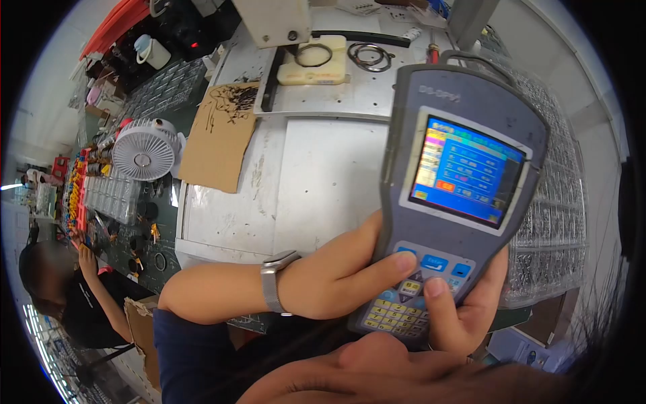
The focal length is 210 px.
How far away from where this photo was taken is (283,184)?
22.0 centimetres

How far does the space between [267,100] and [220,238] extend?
0.177 m

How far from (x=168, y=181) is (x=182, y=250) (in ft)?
0.867

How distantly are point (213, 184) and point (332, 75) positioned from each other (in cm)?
20.2

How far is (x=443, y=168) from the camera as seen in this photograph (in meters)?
0.100

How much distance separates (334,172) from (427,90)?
14.0 cm

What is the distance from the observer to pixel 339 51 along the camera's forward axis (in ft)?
0.654

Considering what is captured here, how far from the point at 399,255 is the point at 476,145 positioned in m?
0.084

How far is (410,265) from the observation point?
0.122 meters

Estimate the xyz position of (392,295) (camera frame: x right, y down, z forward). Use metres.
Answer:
(0.059, 0.067, 0.146)

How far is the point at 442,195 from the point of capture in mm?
106

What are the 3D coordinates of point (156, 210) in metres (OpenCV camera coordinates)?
(-0.428, 0.001, 0.427)

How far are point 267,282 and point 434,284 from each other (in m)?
0.127

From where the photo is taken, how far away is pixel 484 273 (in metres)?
0.108

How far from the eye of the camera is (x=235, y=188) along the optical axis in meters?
0.246

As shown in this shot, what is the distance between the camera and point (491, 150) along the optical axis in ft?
0.269

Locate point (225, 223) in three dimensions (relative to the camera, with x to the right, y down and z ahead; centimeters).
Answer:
(-11.7, 1.7, 24.6)

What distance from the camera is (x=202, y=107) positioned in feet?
0.856
